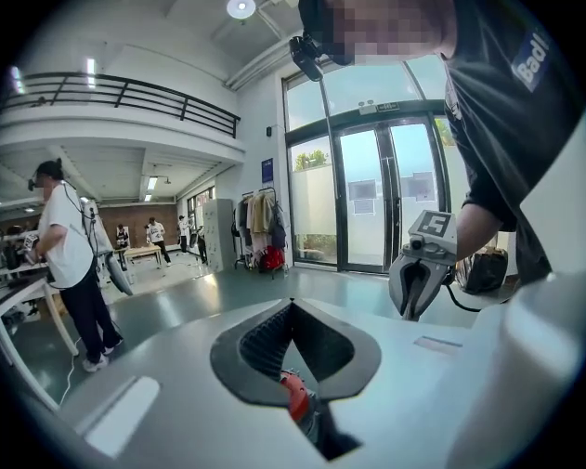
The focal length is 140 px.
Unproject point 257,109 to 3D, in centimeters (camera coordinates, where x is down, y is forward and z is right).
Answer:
(-295.2, 257.8, -82.4)

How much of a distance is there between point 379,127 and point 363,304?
2.650 m

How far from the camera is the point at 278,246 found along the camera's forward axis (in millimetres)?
2367

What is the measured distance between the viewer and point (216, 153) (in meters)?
2.431

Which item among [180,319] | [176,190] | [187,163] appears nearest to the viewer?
[180,319]

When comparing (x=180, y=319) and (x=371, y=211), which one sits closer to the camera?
(x=180, y=319)

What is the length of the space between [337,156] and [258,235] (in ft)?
6.513

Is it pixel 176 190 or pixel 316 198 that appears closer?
pixel 316 198

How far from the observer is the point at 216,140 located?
91.29 inches

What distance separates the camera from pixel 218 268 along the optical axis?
3.274 meters

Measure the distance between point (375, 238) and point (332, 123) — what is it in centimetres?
216.3

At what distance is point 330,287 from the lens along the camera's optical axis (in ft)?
6.436

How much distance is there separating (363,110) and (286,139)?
62.31 inches

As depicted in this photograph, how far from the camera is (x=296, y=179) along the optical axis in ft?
8.982

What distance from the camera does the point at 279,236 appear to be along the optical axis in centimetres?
234.5

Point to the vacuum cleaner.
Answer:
(293, 398)

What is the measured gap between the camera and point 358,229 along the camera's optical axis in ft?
7.295

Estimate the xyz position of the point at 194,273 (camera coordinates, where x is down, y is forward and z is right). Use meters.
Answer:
(0.996, 3.056, -2.483)
